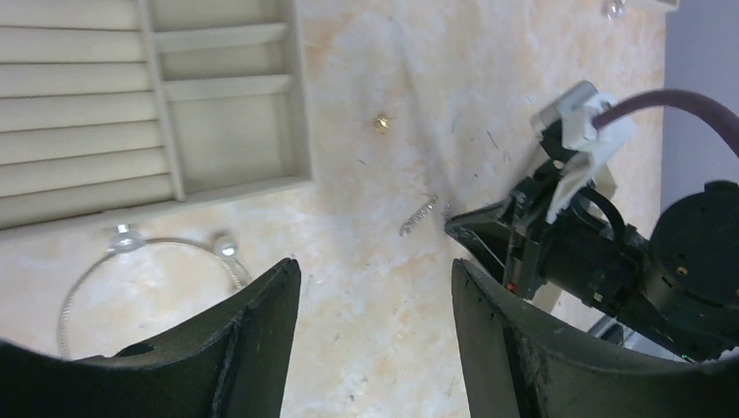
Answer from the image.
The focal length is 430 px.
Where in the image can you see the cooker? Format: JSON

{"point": null}

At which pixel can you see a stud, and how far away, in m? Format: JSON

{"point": [382, 124], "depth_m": 0.332}

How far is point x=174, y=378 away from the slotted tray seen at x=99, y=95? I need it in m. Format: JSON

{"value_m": 0.208}

